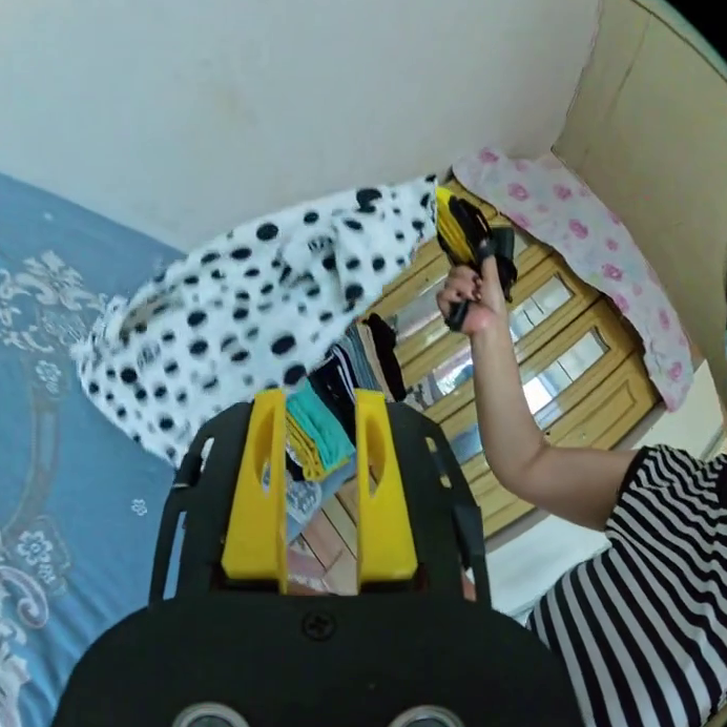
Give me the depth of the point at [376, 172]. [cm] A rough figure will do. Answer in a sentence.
Seen from the camera, the point at [376, 172] lies at a depth of 139 cm.

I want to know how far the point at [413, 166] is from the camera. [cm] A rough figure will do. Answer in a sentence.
The camera sees the point at [413, 166] at a depth of 152 cm.

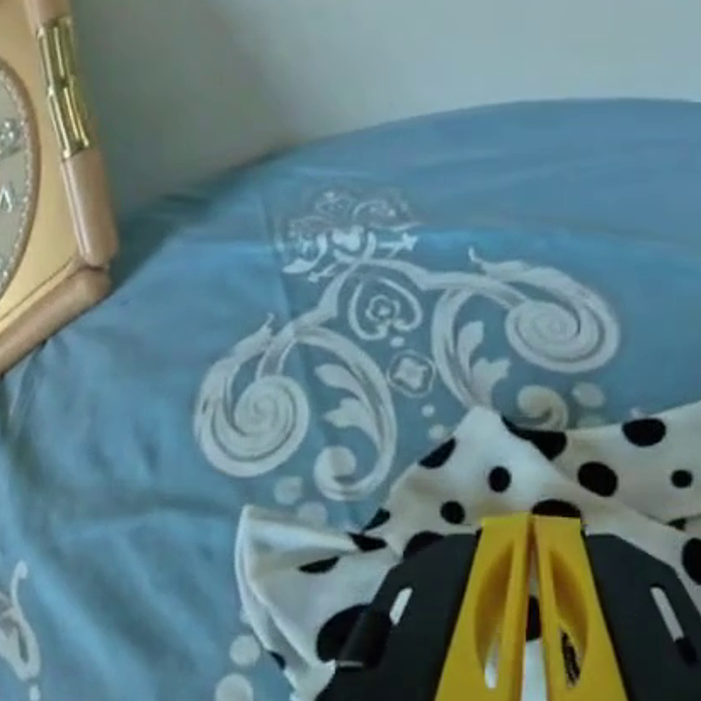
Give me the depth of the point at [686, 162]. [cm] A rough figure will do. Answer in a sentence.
Seen from the camera, the point at [686, 162] lies at a depth of 39 cm.

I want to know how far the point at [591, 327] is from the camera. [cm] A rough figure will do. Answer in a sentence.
The camera sees the point at [591, 327] at a depth of 27 cm.

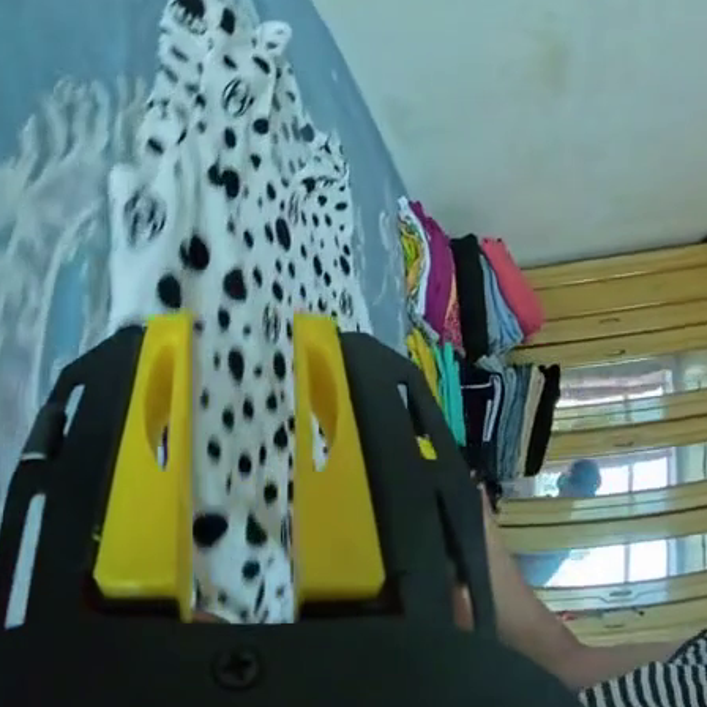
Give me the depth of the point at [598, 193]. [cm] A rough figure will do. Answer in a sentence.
Seen from the camera, the point at [598, 193] lies at a depth of 154 cm.

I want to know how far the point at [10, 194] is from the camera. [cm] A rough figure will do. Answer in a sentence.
The camera sees the point at [10, 194] at a depth of 18 cm.

